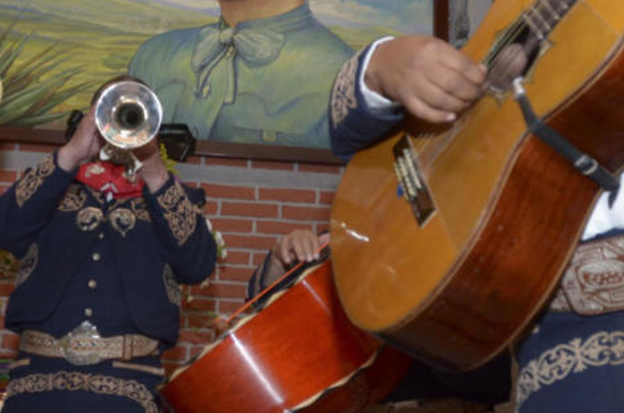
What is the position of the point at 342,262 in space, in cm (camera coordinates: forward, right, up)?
(190, 6, -11)

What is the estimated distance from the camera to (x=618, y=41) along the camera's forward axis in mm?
1388

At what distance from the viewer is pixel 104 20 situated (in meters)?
5.34

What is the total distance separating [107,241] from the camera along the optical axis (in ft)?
10.8

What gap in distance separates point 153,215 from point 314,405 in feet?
3.42

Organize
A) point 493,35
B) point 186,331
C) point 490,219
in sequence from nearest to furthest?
point 490,219
point 493,35
point 186,331

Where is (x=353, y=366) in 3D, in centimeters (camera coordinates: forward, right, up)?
(244, 10, -40)

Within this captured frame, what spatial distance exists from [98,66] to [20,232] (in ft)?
7.08

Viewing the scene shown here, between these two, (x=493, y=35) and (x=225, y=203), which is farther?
(x=225, y=203)

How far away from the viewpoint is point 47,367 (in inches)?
120

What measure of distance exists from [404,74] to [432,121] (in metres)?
0.10

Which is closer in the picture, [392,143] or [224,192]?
[392,143]

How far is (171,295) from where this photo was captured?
3306 mm

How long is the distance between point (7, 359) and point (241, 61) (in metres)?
2.02

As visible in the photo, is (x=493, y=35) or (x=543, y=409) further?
(x=493, y=35)

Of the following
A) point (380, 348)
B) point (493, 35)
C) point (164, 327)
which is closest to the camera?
point (493, 35)

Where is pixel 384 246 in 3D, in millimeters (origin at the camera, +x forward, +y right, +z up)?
(1753, 128, -71)

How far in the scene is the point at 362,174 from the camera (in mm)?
2037

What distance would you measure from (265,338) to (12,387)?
1067 millimetres

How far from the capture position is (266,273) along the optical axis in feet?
10.4

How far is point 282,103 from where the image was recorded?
17.1ft

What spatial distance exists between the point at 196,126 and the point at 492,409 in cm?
277

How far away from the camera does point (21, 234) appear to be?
10.7 feet
